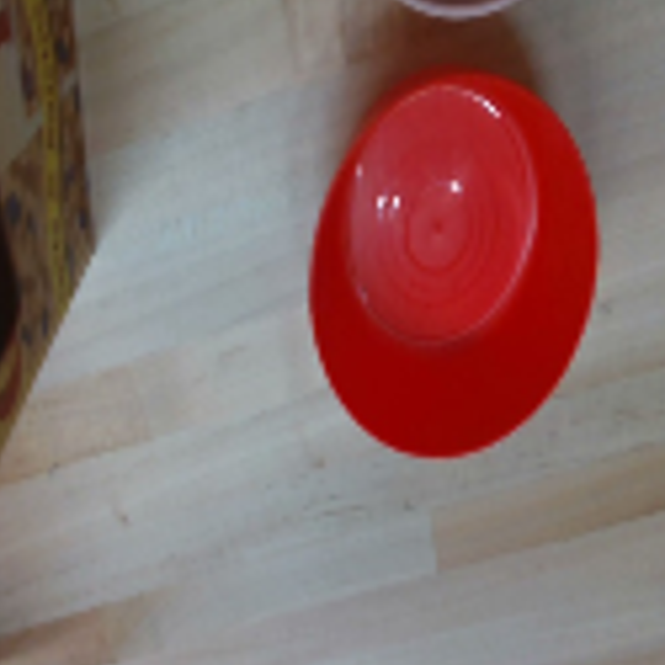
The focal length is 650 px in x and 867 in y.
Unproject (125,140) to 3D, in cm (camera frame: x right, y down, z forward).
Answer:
(-9.0, -6.2, 28.6)

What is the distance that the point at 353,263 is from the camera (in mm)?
300

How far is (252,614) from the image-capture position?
36.8cm

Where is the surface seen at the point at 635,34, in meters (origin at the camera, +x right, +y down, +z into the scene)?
(0.124, -0.091, 0.270)

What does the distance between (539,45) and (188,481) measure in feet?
0.741

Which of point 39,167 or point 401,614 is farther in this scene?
point 401,614

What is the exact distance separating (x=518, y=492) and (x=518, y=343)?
0.246 feet

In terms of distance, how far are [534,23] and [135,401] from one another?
222 millimetres

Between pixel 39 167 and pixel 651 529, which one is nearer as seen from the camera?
pixel 39 167

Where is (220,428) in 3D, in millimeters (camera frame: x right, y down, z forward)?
(-56, 36, 328)

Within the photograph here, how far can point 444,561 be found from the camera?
0.356 m

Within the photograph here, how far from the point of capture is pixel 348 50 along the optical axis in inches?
10.76

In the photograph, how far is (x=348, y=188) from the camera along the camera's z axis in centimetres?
28.9

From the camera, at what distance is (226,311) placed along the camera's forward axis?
0.308 m

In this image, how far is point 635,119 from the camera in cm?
28.1

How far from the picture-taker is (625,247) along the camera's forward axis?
300mm

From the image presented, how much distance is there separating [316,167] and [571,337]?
0.122 metres

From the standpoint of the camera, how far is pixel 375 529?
349mm

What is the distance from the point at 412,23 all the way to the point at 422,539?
19.6 centimetres
